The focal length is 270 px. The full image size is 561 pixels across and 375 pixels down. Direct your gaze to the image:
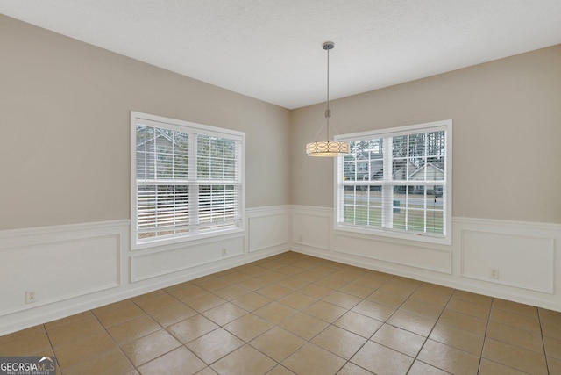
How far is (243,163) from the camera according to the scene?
4609 millimetres

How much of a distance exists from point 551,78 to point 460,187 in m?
1.47

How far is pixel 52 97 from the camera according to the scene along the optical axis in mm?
2717

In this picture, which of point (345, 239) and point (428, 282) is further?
point (345, 239)

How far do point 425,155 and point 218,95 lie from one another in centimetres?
326

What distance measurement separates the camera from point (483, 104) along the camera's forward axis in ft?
11.0

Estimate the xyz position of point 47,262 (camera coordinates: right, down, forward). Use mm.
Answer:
(-2362, 756, 2707)

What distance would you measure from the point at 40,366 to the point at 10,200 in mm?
1504

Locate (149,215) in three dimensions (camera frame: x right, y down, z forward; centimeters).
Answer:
(-170, 36, 347)

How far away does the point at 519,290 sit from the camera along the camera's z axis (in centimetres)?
315

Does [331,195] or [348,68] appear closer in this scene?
[348,68]

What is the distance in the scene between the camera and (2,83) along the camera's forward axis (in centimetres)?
246

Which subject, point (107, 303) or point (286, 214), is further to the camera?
point (286, 214)

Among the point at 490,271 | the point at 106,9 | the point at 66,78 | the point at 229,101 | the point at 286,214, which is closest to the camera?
the point at 106,9

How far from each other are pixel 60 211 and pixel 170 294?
1.55m

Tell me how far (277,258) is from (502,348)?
10.9 feet

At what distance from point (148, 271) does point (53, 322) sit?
998mm

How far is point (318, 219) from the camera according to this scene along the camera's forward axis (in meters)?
5.08

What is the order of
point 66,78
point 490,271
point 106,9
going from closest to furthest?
1. point 106,9
2. point 66,78
3. point 490,271

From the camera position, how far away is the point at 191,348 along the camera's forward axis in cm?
229

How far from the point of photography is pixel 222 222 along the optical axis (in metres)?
4.33

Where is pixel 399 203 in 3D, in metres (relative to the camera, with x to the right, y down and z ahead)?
(1.85, 0.25, 4.15)

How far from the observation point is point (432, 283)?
3.75 meters
